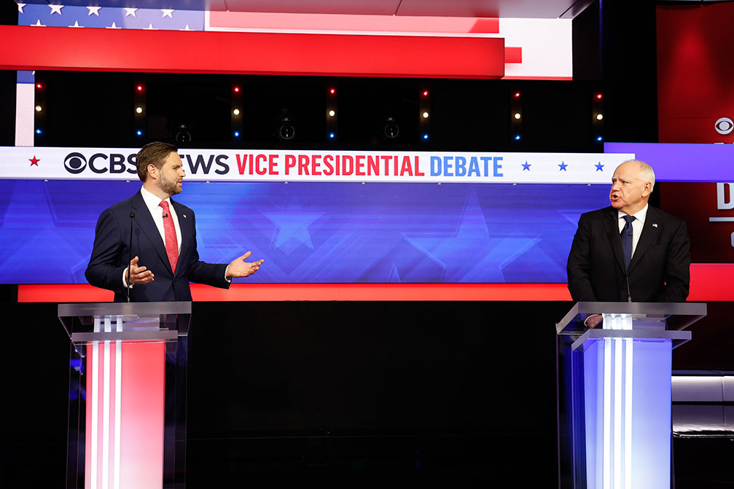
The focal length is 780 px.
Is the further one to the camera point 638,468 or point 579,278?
point 579,278

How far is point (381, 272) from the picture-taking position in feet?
16.7

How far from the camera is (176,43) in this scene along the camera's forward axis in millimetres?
5051

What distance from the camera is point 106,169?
4.75 metres

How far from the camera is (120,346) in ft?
7.30

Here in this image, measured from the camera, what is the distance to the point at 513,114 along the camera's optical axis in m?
5.13

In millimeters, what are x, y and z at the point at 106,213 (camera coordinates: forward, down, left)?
(2883, -113, 967)

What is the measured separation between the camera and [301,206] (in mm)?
5027

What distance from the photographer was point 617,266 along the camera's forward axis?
3.12 m

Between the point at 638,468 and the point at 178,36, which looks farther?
the point at 178,36

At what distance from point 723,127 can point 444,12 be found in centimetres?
243

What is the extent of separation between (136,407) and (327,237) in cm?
290

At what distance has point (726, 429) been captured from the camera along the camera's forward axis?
16.5ft

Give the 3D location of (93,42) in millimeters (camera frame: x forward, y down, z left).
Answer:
(4988, -1294, 1752)

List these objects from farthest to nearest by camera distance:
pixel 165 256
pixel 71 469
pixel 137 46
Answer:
pixel 137 46
pixel 165 256
pixel 71 469

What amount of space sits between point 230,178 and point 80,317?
8.84ft

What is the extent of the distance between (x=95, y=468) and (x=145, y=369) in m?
0.30

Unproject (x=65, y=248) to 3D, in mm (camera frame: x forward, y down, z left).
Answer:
(4879, 23, 1888)

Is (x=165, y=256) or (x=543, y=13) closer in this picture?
(x=165, y=256)

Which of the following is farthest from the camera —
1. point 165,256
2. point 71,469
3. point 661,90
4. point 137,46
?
point 661,90

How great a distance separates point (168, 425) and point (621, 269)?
5.97ft

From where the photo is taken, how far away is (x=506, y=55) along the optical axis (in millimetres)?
5656

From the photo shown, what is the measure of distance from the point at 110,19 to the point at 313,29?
4.61ft
